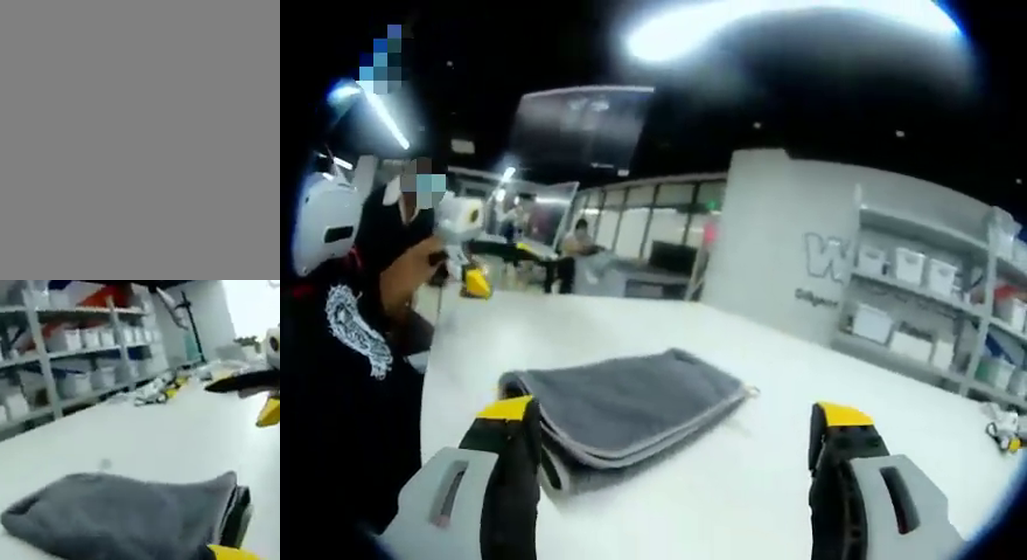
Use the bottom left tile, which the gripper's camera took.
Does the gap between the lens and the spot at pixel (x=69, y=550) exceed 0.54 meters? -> no
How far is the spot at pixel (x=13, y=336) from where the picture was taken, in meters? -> Maybe 2.939 meters.
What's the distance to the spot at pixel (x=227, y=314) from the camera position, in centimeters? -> About 513.4 centimeters.
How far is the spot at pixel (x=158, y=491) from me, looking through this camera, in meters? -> Depth: 0.378 meters.
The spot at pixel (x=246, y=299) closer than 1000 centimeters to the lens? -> yes
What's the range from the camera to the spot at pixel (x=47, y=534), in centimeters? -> About 31.5 centimeters.
